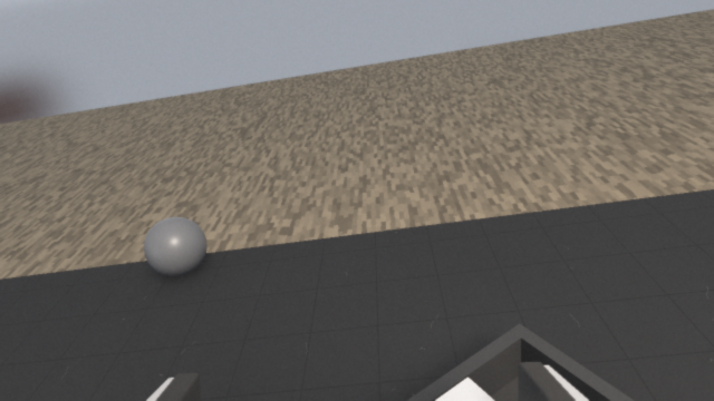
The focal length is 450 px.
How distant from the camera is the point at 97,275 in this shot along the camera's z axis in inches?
14.86

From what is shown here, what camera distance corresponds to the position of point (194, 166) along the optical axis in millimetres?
2664

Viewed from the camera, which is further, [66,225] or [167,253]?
[66,225]

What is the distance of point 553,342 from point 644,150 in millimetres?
2048

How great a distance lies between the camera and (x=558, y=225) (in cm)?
33.4

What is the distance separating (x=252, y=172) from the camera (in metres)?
2.44

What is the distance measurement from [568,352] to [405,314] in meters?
0.09

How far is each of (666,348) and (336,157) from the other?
223.8 cm

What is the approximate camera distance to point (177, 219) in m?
0.34

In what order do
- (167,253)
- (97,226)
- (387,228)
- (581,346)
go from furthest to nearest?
(97,226), (387,228), (167,253), (581,346)

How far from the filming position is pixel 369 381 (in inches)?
9.36

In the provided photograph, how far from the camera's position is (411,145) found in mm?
2409

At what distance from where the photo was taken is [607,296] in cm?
26.4

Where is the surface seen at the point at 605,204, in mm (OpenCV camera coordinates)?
(193, 3, 349)

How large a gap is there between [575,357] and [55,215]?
2709 millimetres

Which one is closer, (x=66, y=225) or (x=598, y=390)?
(x=598, y=390)

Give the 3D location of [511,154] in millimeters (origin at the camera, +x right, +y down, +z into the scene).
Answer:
(726, -218, 2110)
